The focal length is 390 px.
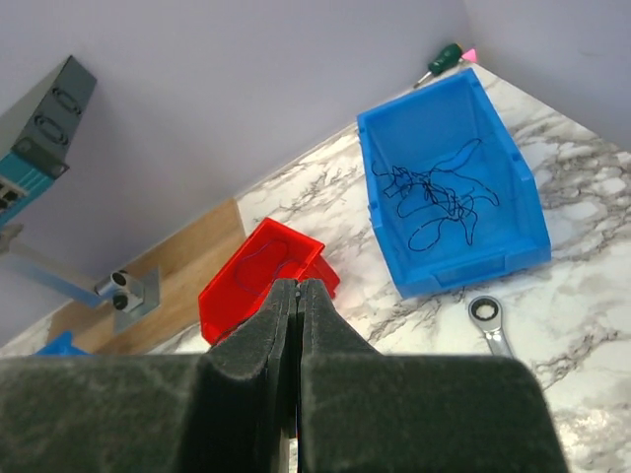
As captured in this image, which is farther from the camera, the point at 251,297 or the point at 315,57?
the point at 315,57

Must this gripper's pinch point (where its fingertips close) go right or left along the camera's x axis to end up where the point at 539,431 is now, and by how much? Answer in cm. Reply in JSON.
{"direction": "right", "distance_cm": 2.3}

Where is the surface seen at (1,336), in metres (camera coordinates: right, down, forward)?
(-0.669, 0.207, 0.808)

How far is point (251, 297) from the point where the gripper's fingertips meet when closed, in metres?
0.411

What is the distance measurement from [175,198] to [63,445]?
29.19 inches

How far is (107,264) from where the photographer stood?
773 mm

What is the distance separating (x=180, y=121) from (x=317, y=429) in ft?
2.231

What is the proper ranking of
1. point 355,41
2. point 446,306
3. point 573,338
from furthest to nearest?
point 355,41 > point 446,306 > point 573,338

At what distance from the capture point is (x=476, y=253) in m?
0.383

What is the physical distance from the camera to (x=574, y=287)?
1.234 ft

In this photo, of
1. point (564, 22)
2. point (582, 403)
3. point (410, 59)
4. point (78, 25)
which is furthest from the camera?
point (410, 59)

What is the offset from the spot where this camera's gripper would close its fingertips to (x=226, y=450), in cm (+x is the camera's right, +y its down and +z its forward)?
(-0.5, 0.6, -10.3)

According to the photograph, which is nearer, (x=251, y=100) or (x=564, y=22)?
(x=564, y=22)

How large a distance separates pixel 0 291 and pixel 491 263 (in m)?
0.868

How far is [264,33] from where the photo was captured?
0.585m

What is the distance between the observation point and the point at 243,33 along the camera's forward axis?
576mm

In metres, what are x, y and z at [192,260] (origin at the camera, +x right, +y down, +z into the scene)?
(-0.214, 0.038, 0.660)

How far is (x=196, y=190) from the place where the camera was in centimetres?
72.4

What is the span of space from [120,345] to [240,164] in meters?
0.367

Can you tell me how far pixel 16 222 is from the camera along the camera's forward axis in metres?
0.669

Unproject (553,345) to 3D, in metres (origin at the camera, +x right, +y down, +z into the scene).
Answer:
(0.218, 0.099, 0.355)

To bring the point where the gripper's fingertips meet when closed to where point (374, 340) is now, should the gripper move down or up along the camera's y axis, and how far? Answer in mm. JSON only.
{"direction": "down", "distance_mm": 96}

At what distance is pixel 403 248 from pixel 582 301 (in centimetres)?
18.2

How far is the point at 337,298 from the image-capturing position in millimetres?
496

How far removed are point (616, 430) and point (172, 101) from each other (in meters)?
0.673

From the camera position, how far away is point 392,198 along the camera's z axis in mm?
500

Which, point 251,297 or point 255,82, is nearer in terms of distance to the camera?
point 251,297
